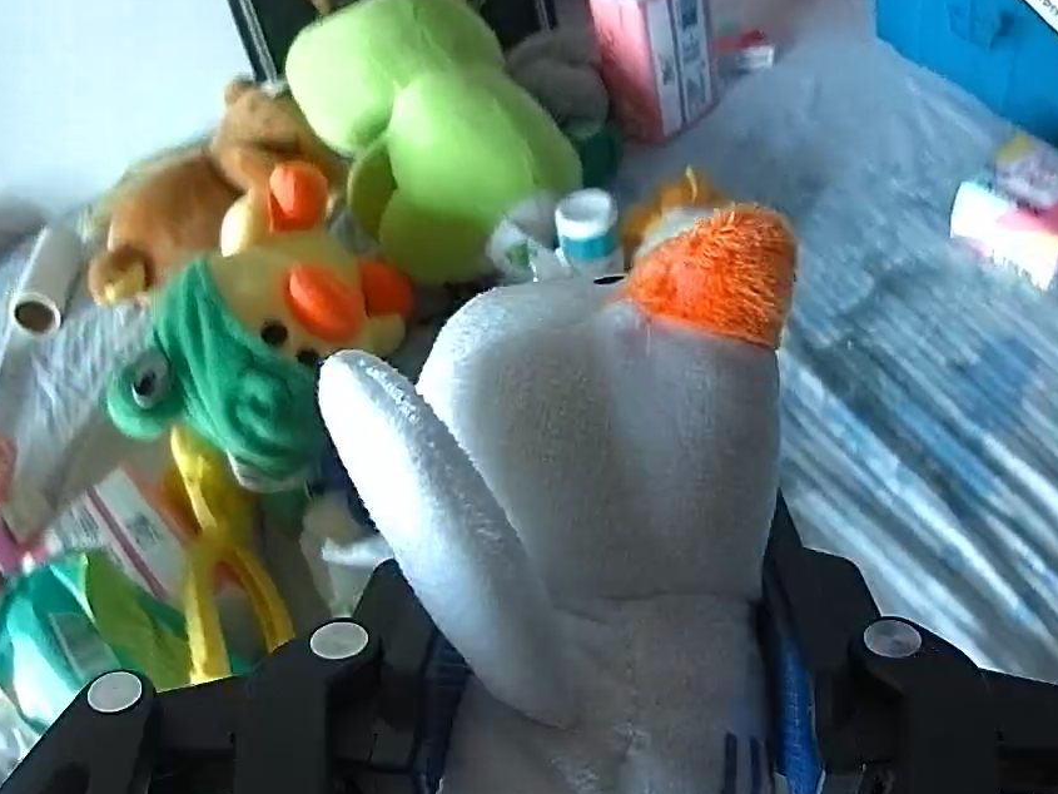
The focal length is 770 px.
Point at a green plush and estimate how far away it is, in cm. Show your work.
Pixel: (400, 77)
Edges: (347, 184), (505, 73)
Size in pixels = √((505 − 347)² + (184 − 73)²) = 193 px
Real size ≈ 11.8 cm
Depth = focal length × real size / size in pixels = 770 × 11.8 / 193 = 47.1 cm
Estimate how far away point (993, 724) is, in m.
0.06
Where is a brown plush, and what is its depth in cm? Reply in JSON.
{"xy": [164, 218], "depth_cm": 42.1}
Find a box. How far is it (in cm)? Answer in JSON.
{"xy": [650, 20], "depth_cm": 50.0}
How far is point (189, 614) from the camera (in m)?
0.24
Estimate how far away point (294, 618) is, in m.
0.29
